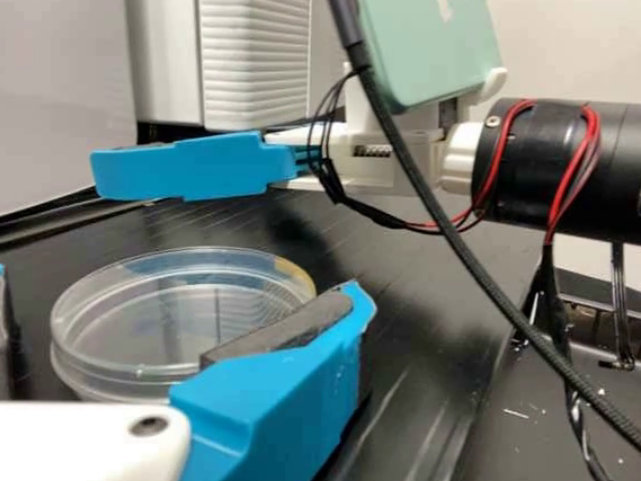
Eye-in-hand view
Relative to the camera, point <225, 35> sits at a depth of 39.1 cm.
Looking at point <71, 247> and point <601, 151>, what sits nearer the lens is point <601, 151>.
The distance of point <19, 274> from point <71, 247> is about 3.9 cm.
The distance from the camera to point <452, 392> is 18.3 cm.
